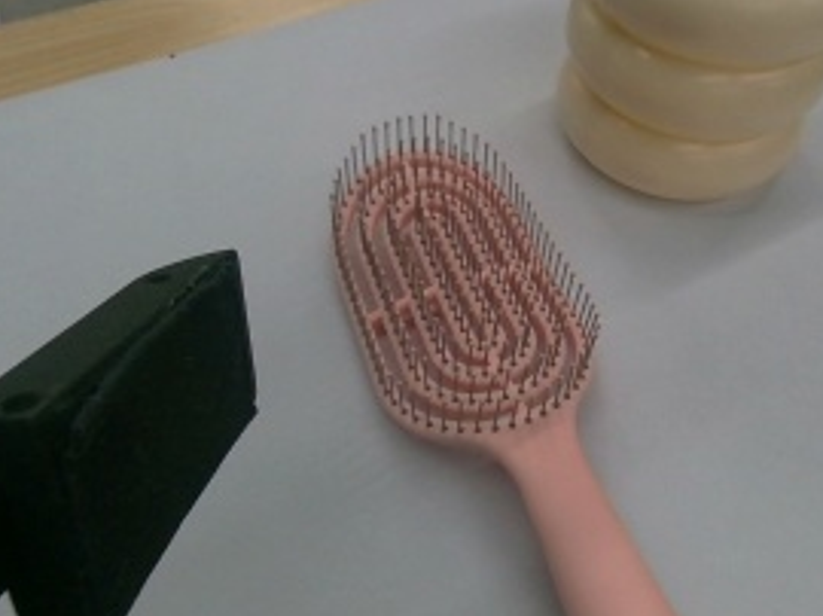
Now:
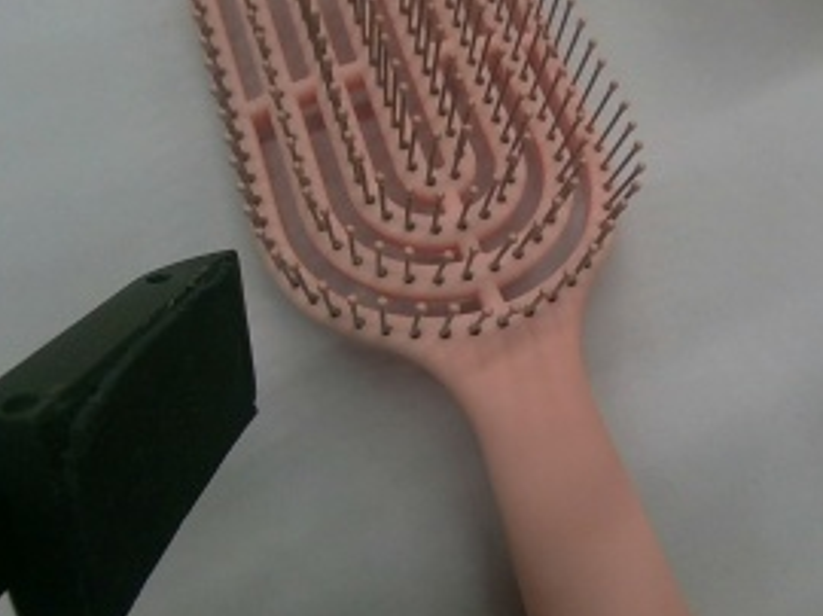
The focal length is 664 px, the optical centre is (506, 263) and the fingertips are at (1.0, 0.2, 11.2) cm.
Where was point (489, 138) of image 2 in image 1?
[512, 323]
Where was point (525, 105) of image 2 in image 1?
[531, 302]
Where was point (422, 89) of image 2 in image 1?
[471, 298]
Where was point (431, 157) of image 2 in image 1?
[479, 335]
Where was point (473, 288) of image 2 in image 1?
[510, 404]
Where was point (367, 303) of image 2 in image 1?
[447, 417]
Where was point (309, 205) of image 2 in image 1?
[410, 369]
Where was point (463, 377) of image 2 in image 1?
[507, 452]
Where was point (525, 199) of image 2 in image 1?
[536, 353]
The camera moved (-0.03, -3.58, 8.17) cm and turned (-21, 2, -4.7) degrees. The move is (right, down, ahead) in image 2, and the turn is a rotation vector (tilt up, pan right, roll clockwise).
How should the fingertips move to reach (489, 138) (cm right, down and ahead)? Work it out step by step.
Match in image 1: (512, 323)
Lens distortion: small
With the camera's turn undone = (512, 323) rotated by (21, -2, 4.7) degrees = (494, 74)
Parallax in y = 74 - 138 = -64 px
Pixels from centre = 74 - 263 = -189 px
Depth = (focal length * move down - pixels from centre * move ahead) / parallax = (664 * (-3.58) - (-189) * 8.17) / (-64) = (-2377.12 - (-1544.13)) / (-64) = -832.99 / (-64) = 13.0 cm
Right of the camera = (x - centre x) * depth / focal length = (489 - 506) * 13.0 / 664 = -0.3 cm
Down from the camera = (y - centre y) * depth / focal length = (138 - 263) * 13.0 / 664 = -2.4 cm
Offset = (right, down, depth) - fingertips = (-0.3, -2.4, 13.0) - (1.0, 0.2, 11.2) = (-1.3, -2.6, 1.8) cm
Between the fingers? no
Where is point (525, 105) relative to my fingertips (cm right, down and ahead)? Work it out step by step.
Match in image 1: (531, 302)
Lens distortion: small
With the camera's turn undone = (531, 302) rotated by (21, -2, 4.7) degrees = (515, 53)
Parallax in y = 53 - 105 = -52 px
Pixels from centre = 53 - 263 = -210 px
Depth = (focal length * move down - pixels from centre * move ahead) / parallax = (664 * (-3.58) - (-210) * 8.17) / (-52) = (-2377.12 - (-1715.7)) / (-52) = -661.42 / (-52) = 12.7 cm
Right of the camera = (x - centre x) * depth / focal length = (525 - 506) * 12.7 / 664 = 0.4 cm
Down from the camera = (y - centre y) * depth / focal length = (105 - 263) * 12.7 / 664 = -3.0 cm
Offset = (right, down, depth) - fingertips = (0.4, -3.0, 12.7) - (1.0, 0.2, 11.2) = (-0.6, -3.2, 1.5) cm
Between the fingers? no
